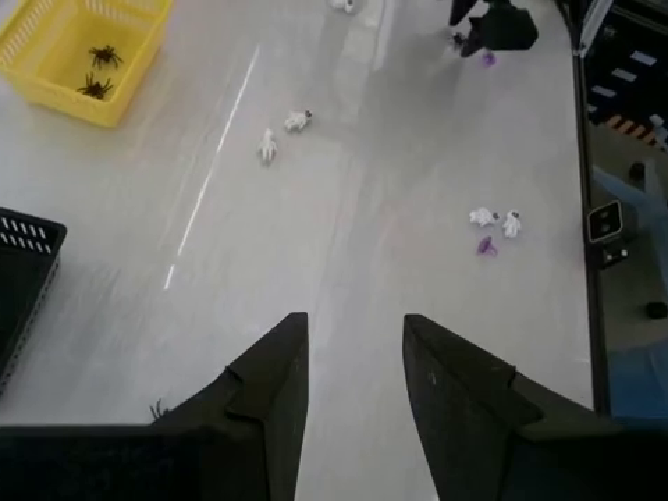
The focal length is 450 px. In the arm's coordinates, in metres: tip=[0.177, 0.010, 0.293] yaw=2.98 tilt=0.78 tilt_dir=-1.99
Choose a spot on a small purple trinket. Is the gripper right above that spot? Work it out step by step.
Small purple trinket: at (487, 249)
Where the gripper would land: (242, 412)
Gap right in the image: about 0.261 m
Gap up in the image: about 0.176 m
Image right, in the arm's axes = (cos(yaw), sin(yaw)) = (cos(2.98), sin(2.98)) = (-0.987, 0.161)
Image up, in the arm's axes = (-sin(yaw), cos(yaw)) = (-0.161, -0.987)
Move = gap right * image right + gap up * image up = 0.261 * (-0.987, 0.161) + 0.176 * (-0.161, -0.987) = (-0.286, -0.132) m
Goal = tip + move = (0.177, 0.010) + (-0.286, -0.132) = (-0.109, -0.122) m
Distance to move = sqrt((-0.286)^2 + (-0.132)^2) = 0.315 m
Lined up (within 0.02 m)? 0.315 >= 0.02, so no
